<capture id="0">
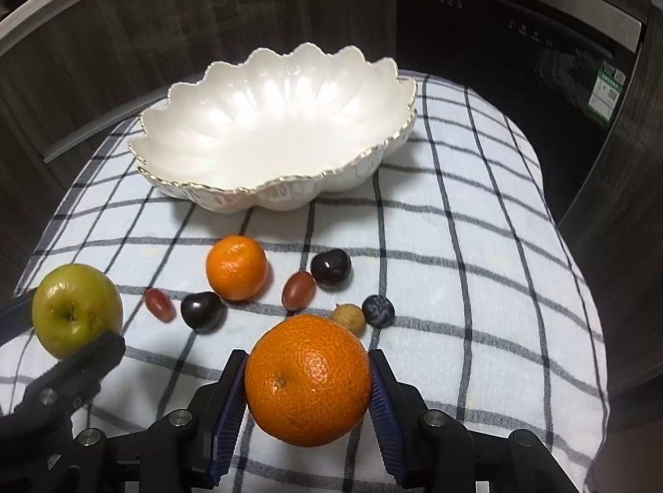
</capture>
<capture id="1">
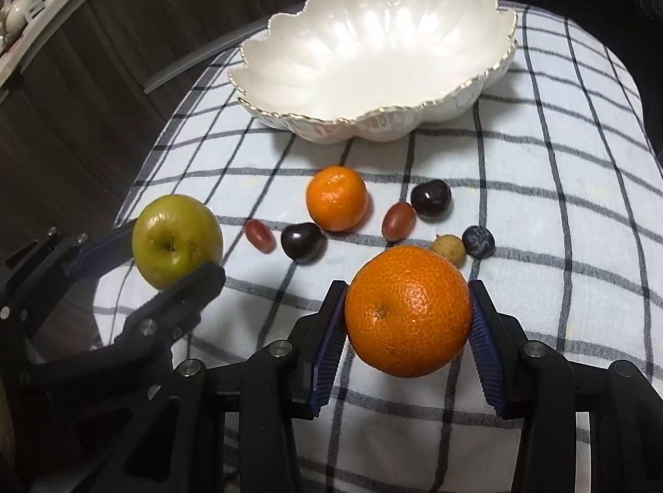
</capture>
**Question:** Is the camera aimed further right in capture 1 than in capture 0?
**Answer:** no

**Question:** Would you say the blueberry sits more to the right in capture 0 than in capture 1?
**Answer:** no

